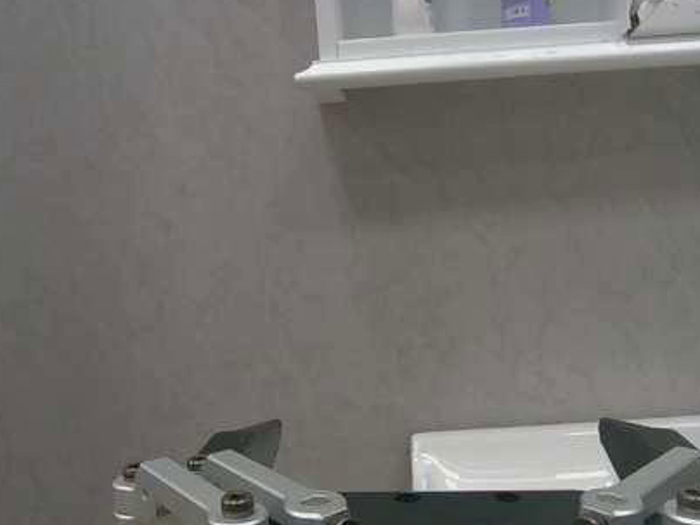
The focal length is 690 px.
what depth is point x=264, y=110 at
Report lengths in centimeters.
It's about 72.5 cm away.
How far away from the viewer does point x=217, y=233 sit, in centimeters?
About 74.5 cm.
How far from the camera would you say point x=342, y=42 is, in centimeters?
It's 61.7 cm away.
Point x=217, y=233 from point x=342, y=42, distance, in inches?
9.8 in
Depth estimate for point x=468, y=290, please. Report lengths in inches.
The depth is 28.3 in.
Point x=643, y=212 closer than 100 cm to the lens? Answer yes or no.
Yes
